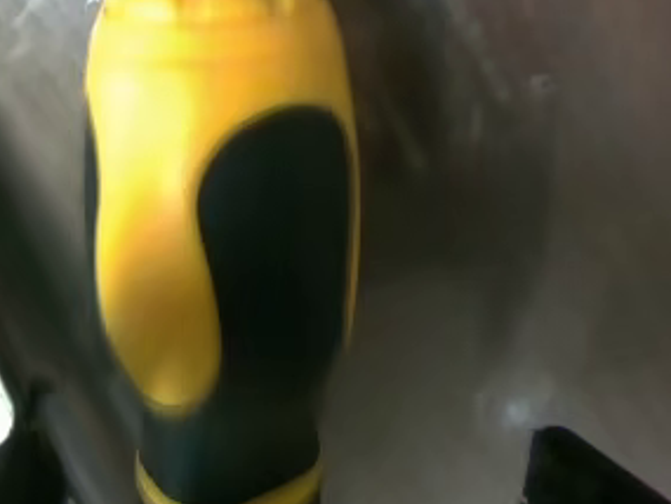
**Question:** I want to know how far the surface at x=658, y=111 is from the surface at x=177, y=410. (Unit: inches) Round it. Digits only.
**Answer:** 3

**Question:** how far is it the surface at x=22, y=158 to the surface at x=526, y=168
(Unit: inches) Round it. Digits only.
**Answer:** 3

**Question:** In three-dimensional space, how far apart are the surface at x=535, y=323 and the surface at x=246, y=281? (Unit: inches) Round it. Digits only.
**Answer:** 2

